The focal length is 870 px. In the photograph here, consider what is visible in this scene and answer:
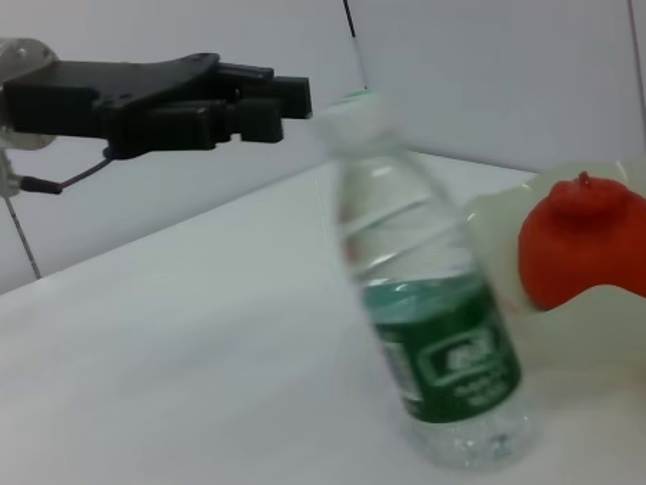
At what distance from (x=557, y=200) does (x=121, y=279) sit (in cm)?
42.9

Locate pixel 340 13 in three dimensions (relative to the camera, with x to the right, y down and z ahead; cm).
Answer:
(1.9, -24.6, 92.8)

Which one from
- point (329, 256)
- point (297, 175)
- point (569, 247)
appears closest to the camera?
point (569, 247)

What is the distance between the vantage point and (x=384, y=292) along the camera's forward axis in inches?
14.76

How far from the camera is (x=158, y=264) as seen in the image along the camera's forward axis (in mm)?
796

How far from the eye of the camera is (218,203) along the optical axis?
36.24 inches

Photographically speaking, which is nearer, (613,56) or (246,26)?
(613,56)

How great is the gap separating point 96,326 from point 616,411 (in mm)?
421

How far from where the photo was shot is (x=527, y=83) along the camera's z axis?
2.389 ft

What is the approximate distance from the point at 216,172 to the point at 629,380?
1.837 feet

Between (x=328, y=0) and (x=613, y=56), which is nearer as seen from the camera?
(x=613, y=56)

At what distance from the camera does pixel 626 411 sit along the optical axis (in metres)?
0.416

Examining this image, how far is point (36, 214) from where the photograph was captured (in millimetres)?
838

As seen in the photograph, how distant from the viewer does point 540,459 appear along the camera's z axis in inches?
15.69

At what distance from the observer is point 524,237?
0.519m

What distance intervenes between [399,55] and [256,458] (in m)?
0.529

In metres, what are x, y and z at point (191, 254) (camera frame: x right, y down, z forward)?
(-0.121, 0.011, 0.798)

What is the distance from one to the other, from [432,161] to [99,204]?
1.101 ft

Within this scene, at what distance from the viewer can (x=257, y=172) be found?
93.3cm

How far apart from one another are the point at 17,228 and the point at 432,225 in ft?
1.925

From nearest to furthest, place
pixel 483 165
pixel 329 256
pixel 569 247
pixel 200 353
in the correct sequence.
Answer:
pixel 569 247 < pixel 200 353 < pixel 329 256 < pixel 483 165

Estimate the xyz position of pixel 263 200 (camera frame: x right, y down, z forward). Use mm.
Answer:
(-62, -44, 905)

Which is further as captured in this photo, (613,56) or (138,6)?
(138,6)
